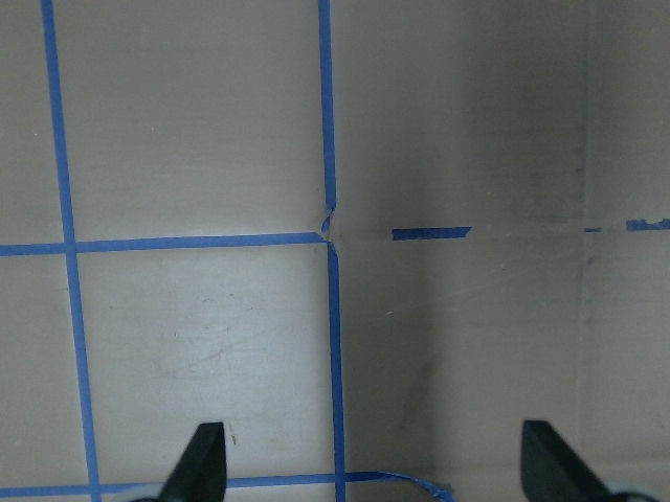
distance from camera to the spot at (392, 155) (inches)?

17.6

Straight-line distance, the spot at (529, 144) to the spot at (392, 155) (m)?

0.128

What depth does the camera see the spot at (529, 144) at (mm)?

449

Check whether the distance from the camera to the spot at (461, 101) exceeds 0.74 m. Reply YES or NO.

NO

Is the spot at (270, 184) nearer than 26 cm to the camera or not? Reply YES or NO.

NO

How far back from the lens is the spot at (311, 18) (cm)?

42.9

